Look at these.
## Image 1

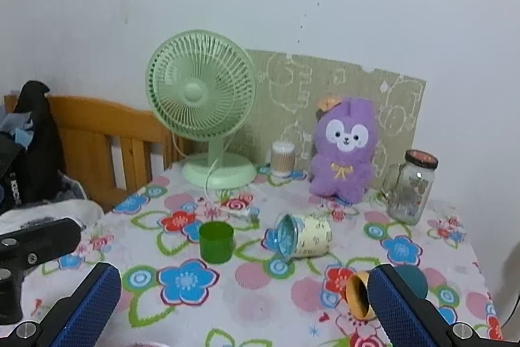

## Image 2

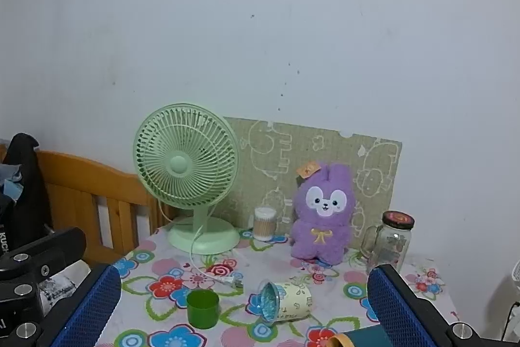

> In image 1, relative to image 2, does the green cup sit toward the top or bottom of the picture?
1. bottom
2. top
2. top
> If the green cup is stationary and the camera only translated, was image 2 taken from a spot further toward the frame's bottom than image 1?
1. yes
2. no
2. no
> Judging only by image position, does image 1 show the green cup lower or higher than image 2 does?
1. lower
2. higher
2. higher
